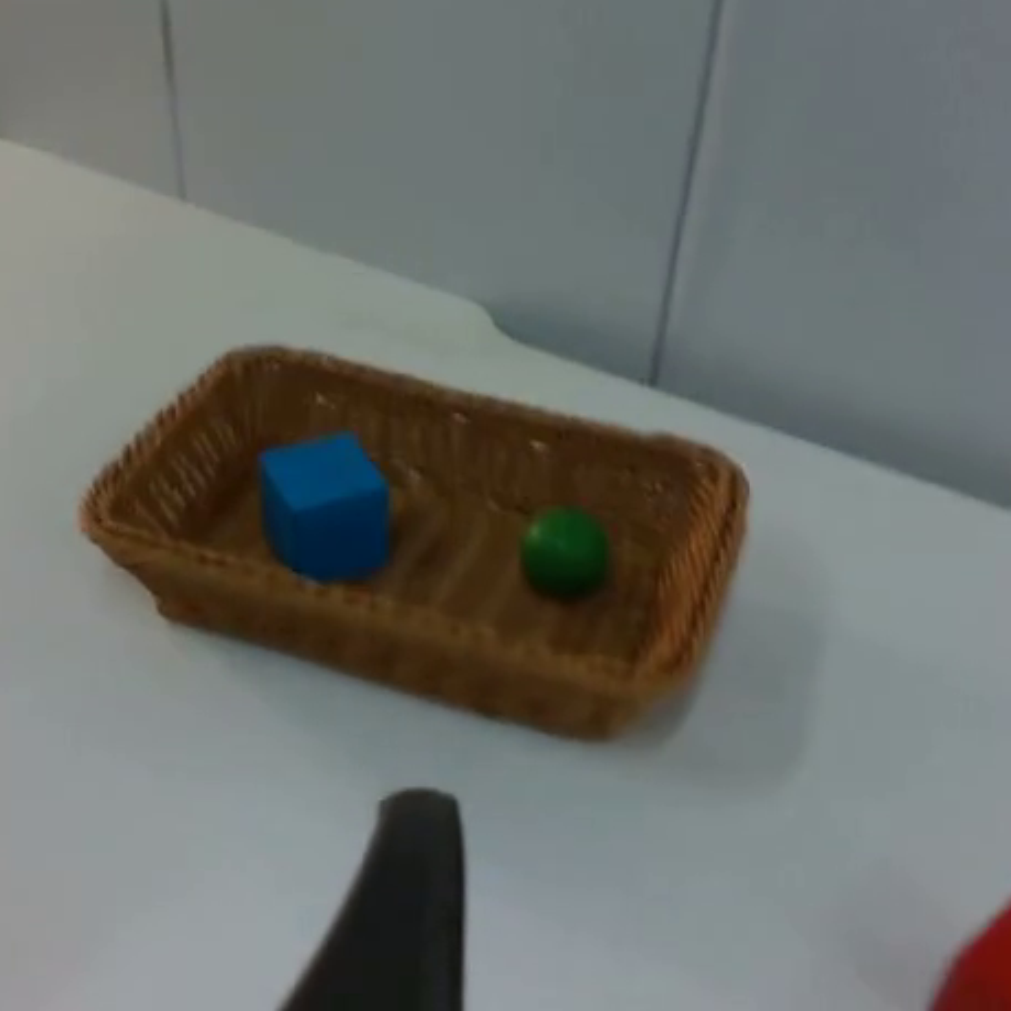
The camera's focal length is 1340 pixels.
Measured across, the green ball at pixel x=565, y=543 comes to 4 cm.
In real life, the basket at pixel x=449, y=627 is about 29 cm long.
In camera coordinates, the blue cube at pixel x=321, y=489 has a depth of 63 cm.
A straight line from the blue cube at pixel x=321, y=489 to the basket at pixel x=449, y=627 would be 11 cm long.
